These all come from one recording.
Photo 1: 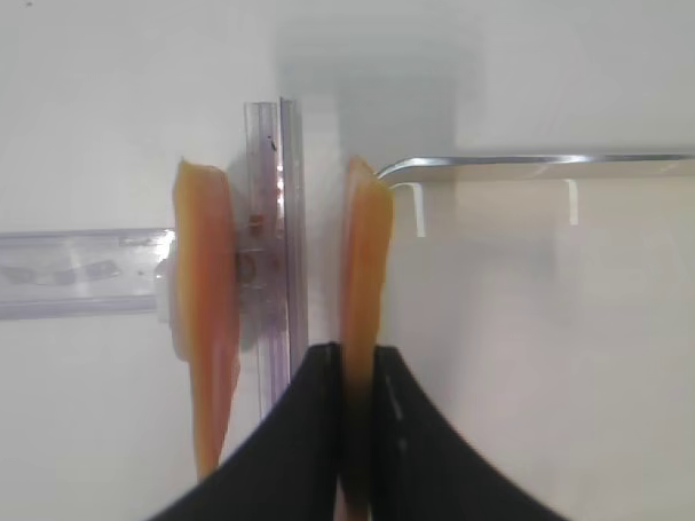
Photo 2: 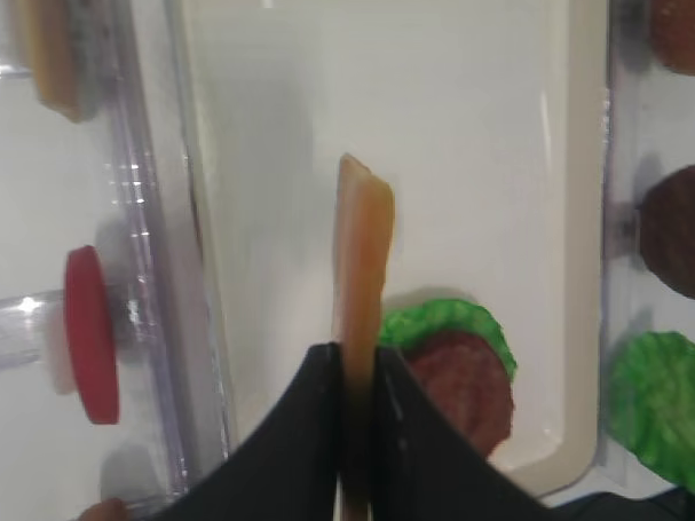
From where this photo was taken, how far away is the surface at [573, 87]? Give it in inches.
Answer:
13.9 in.
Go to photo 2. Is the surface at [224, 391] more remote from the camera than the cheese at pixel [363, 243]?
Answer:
Yes.
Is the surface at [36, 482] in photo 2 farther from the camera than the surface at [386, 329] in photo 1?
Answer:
Yes.
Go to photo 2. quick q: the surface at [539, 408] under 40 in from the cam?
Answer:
Yes.
